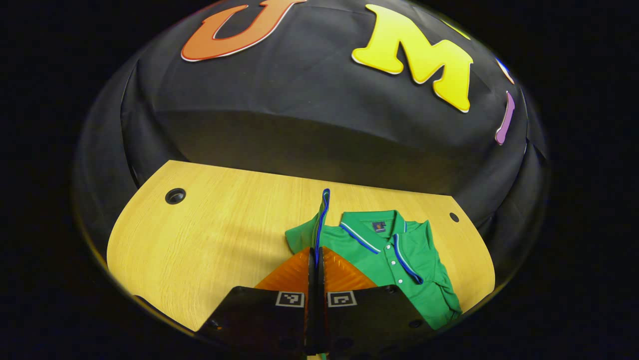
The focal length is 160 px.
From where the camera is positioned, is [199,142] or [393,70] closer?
[393,70]

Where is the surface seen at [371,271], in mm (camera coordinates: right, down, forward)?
(90, 170, 223)

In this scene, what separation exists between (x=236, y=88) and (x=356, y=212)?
1.275ft

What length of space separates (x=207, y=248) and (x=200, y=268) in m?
0.046

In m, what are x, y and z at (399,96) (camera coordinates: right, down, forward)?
(0.173, -0.210, 0.262)

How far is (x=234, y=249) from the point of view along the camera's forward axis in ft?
0.706

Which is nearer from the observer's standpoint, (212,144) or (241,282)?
(241,282)

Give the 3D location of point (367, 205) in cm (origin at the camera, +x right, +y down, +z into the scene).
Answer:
(11.9, 6.3, 37.7)

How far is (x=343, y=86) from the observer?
0.832 ft

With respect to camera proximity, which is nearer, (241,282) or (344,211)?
(241,282)

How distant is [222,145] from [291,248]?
29.9cm

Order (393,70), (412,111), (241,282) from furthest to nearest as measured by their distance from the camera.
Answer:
1. (412,111)
2. (393,70)
3. (241,282)

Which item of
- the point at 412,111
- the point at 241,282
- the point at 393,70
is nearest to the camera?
the point at 241,282

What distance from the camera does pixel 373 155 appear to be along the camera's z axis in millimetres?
361

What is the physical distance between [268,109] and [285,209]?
230 millimetres

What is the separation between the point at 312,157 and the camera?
36.3cm

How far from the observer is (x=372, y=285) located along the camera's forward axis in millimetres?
75

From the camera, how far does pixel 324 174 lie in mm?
403

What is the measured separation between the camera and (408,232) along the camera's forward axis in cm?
30.6

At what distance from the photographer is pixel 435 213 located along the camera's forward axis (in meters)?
0.400

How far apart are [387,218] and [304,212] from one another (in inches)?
7.47

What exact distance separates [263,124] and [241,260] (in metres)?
0.289

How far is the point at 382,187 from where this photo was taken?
449 mm
